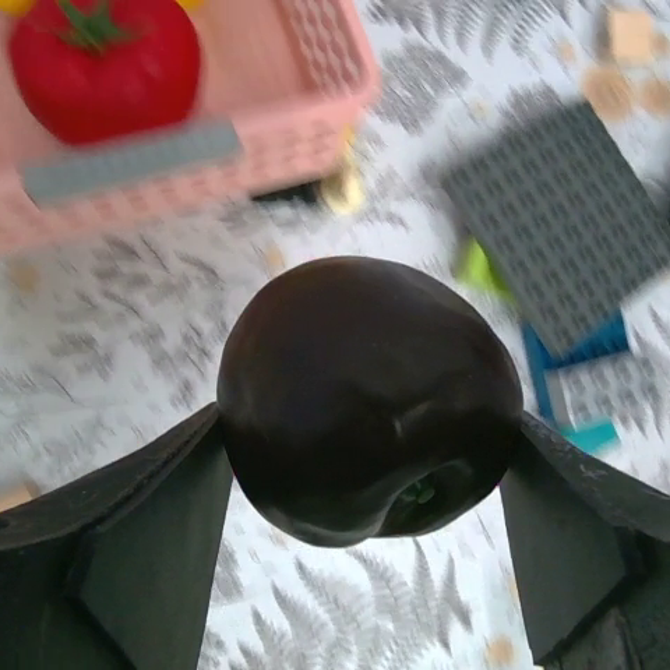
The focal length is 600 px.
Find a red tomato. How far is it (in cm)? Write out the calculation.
Pixel: (106, 59)
Edges: (14, 72), (200, 72)
Size in the image = 200 - 14 = 186 px
Actual size ~ 7.5 cm
Distance from the camera = focal length * actual size / size in the image = 600 * 7.5 / 186 = 24.2 cm
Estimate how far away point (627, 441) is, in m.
0.403
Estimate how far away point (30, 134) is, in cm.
30.2
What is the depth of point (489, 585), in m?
0.379
